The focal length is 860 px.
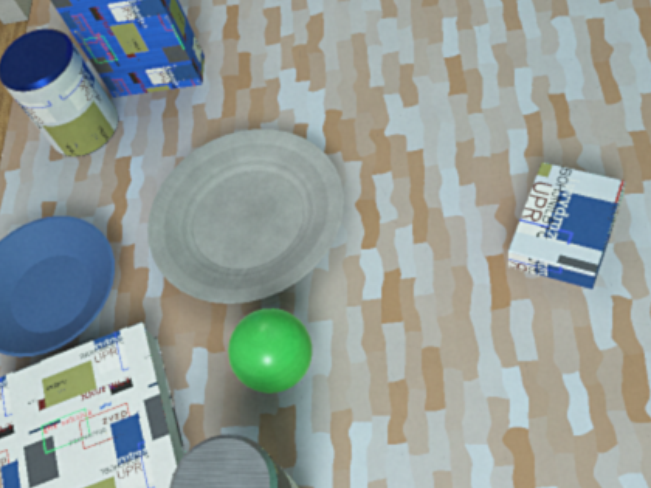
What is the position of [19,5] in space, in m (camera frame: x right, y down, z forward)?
(-0.700, -0.546, 1.981)

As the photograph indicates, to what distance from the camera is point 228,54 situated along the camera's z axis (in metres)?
0.893

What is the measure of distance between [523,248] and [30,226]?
0.450m

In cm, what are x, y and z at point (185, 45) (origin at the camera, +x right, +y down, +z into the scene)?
(-13.6, -19.2, 83.7)

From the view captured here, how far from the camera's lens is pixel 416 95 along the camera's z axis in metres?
0.818

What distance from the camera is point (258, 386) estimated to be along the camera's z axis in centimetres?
65.9

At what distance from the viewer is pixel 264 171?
80.5cm

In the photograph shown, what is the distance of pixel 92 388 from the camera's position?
69.5 centimetres

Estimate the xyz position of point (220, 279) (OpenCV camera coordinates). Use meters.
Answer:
(-0.091, 0.031, 0.748)

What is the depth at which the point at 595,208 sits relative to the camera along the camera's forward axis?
0.690 meters

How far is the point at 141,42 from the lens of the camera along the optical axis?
32.52 inches

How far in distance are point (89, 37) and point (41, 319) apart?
0.270 metres

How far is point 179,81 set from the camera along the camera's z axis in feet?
2.868

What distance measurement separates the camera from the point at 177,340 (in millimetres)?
739
